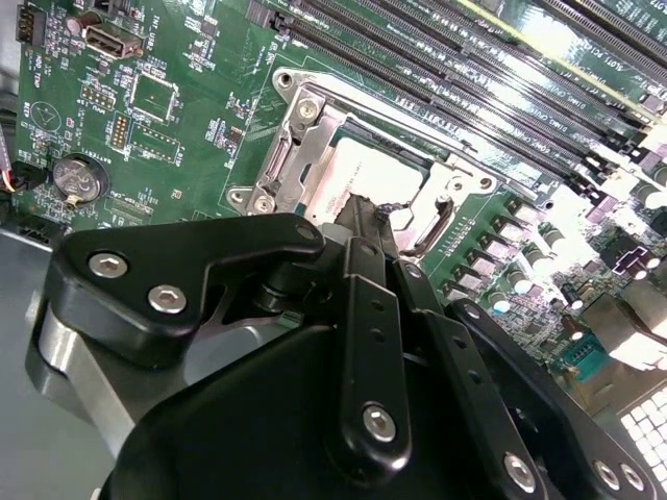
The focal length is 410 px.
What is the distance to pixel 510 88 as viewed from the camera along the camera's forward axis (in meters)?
0.155

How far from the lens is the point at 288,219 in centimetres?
11.2

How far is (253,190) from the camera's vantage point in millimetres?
179

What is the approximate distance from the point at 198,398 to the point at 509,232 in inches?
6.22

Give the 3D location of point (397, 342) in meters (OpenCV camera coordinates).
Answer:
(0.013, 0.019, 0.084)

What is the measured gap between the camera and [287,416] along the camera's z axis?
0.219ft

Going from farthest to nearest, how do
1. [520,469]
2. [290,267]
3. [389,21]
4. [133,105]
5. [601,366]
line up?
[601,366]
[133,105]
[389,21]
[290,267]
[520,469]

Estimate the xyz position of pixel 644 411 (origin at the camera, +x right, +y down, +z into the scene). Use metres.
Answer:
(0.147, 0.078, 0.193)

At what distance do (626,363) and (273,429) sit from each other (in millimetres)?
198

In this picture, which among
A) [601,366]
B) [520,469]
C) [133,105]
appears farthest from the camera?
[601,366]

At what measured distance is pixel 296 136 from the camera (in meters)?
0.168

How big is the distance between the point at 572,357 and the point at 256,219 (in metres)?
0.207

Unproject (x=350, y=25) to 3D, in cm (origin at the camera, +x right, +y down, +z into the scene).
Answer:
(0.7, -7.9, 14.5)

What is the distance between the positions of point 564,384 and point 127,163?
0.837 ft

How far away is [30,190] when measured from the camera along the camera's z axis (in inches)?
7.02

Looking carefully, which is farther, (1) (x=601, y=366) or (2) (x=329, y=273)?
(1) (x=601, y=366)

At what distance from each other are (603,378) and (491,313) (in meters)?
0.070

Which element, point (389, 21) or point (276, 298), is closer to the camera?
point (276, 298)

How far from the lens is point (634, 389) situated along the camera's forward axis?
0.200m

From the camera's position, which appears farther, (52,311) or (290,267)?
(290,267)

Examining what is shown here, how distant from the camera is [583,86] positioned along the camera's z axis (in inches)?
6.08

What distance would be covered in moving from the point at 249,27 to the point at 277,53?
13 mm

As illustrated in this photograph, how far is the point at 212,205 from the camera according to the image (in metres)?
0.190
